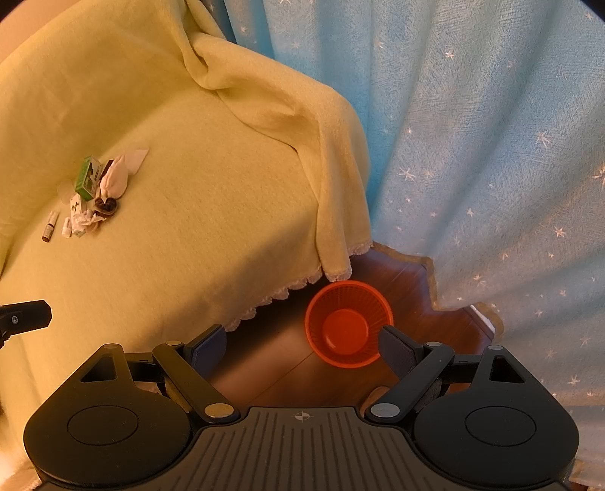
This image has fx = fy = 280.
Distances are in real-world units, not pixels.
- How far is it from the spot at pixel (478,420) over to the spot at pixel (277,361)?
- about 66.3 cm
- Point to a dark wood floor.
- (272,378)
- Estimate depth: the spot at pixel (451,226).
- about 52.2 cm
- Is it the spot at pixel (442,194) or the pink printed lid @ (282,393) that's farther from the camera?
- No pink printed lid in view, so I can't say.
